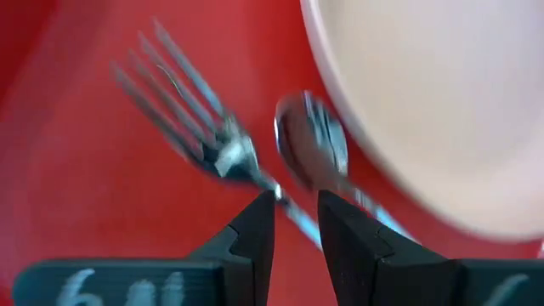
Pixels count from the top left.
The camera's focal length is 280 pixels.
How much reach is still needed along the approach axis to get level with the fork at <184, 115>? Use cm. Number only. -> 2.2
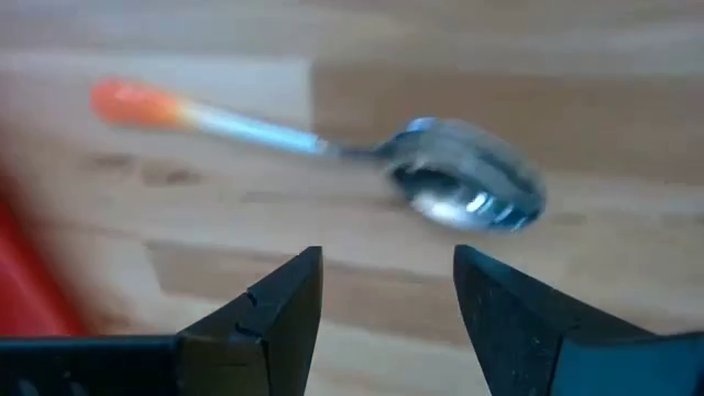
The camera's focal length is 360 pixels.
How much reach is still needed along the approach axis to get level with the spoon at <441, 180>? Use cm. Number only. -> 1.7
